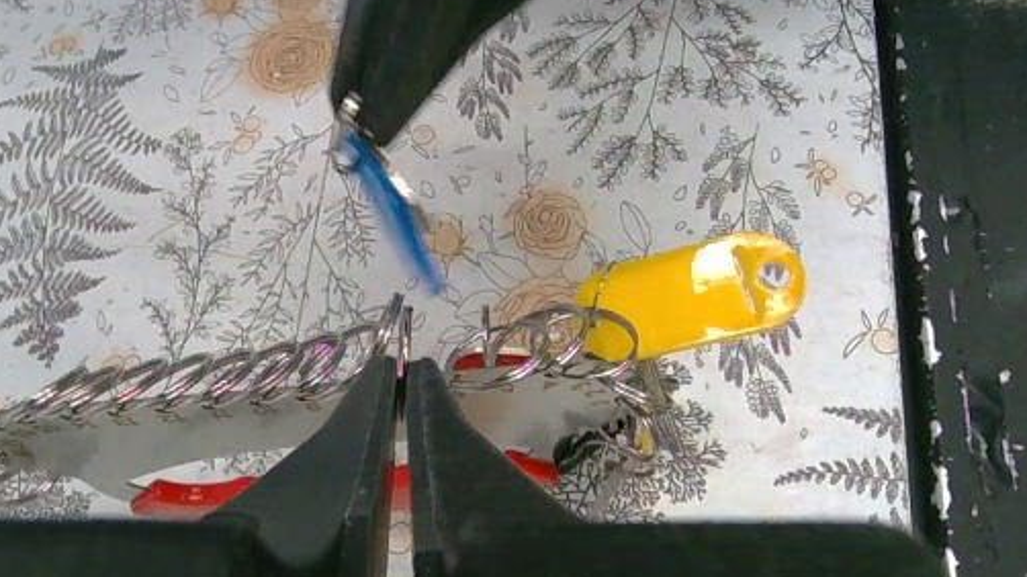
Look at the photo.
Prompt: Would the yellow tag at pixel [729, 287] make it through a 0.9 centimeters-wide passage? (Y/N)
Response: N

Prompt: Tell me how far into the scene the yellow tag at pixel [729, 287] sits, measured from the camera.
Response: 16.6 centimeters

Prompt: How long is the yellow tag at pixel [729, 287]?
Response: 3.8 centimeters

